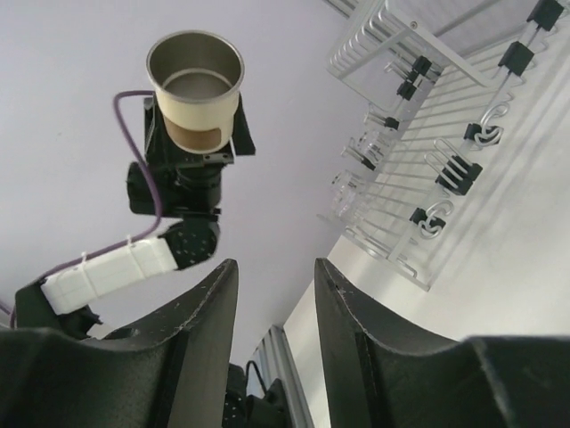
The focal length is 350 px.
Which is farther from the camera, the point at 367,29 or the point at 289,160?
the point at 289,160

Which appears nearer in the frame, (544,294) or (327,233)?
(544,294)

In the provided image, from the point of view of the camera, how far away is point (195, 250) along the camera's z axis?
1.556 feet

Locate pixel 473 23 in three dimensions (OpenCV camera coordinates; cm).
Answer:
(32.4, -33.2, 59.3)

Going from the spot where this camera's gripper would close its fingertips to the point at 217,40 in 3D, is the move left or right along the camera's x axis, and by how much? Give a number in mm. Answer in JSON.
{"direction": "left", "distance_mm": 55}

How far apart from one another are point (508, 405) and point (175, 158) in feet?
1.25

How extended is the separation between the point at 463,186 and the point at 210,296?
0.39 metres

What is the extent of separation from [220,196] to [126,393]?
0.45m

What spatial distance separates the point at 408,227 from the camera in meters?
0.43

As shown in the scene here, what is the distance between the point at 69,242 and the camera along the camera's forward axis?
0.78 meters

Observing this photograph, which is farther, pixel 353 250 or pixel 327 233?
pixel 327 233

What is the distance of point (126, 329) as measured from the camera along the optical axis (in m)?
0.08

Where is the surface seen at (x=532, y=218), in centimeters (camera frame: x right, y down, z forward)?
(25.9, 0.2, 36.2)

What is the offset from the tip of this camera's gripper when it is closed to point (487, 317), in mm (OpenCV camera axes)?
(207, 81, 197)

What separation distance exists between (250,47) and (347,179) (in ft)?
1.27

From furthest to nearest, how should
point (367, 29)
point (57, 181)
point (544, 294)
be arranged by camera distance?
point (57, 181)
point (367, 29)
point (544, 294)

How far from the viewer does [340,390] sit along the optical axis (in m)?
0.09

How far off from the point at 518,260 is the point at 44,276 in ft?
1.90

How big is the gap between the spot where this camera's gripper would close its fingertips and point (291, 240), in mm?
703

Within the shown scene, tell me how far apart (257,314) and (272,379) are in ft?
0.64

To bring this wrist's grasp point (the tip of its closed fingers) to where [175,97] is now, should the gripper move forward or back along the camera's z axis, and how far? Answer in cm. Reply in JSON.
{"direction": "forward", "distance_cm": 13.5}

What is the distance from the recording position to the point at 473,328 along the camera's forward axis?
355mm

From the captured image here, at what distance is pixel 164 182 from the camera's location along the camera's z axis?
442 mm

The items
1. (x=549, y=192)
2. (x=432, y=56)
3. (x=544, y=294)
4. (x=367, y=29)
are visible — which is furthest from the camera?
(x=432, y=56)

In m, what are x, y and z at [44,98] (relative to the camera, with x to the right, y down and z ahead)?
(-0.506, -0.248, 0.724)

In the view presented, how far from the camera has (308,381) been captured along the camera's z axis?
586mm

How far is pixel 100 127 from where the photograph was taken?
2.460ft
